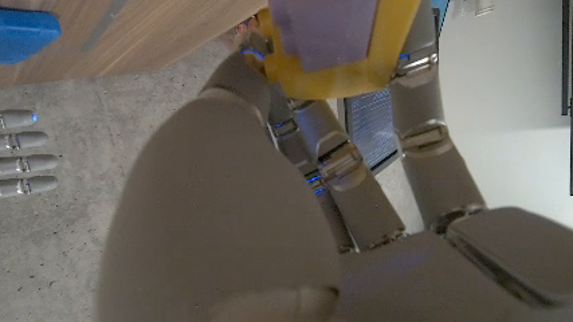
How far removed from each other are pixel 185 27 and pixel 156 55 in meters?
0.177

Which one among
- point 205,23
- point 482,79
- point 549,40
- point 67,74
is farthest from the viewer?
point 482,79

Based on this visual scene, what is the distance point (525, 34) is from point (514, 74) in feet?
0.611

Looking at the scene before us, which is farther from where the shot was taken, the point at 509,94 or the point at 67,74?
the point at 509,94

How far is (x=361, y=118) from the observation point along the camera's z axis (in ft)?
2.366

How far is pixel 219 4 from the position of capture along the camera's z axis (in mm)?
462

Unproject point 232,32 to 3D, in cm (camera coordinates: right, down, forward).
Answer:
(-18.5, -39.1, 100.9)

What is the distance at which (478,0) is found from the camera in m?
1.713

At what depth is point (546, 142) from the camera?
1764mm

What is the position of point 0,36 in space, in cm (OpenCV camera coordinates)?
(-30.9, -12.3, 30.6)

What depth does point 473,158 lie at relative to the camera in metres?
2.018

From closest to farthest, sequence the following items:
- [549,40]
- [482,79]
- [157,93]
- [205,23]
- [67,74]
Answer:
1. [205,23]
2. [67,74]
3. [157,93]
4. [549,40]
5. [482,79]

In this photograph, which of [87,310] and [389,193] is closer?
[87,310]

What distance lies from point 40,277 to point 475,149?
224.4 cm

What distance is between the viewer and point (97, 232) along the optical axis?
27.69 inches

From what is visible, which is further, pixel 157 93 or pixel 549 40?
pixel 549 40

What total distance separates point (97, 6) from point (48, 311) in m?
0.641

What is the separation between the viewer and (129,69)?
0.724m

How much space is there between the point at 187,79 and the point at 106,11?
1.739ft

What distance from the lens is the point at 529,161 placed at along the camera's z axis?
6.018ft

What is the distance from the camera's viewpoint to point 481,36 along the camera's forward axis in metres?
1.825

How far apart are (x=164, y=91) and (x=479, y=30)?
1804 millimetres

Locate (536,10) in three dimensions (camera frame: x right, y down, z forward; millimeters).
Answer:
(1250, -694, 1657)
